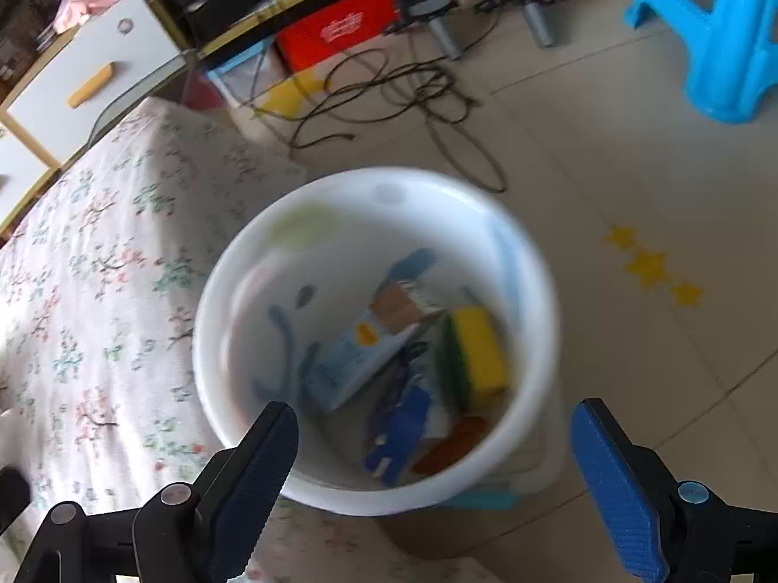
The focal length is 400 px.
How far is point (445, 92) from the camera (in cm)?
59.7
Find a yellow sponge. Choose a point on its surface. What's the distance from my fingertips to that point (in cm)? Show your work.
Where the fingertips would meet: at (436, 397), depth ≈ 12.9 cm
Yellow sponge: at (475, 360), depth ≈ 24.5 cm
Ahead = object depth - fingertip depth = 24.5 - 12.9 = 11.6 cm
Right of the fingertips ≈ 2.5 cm
Down from the fingertips ≈ 0.9 cm
Total distance = √(ahead² + right² + down²) = √(11.6² + 2.5² + 0.9²) = 11.9 cm
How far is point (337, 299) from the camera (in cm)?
25.9
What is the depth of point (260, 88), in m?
0.67
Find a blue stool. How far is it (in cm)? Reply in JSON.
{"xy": [734, 55], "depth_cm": 38.8}
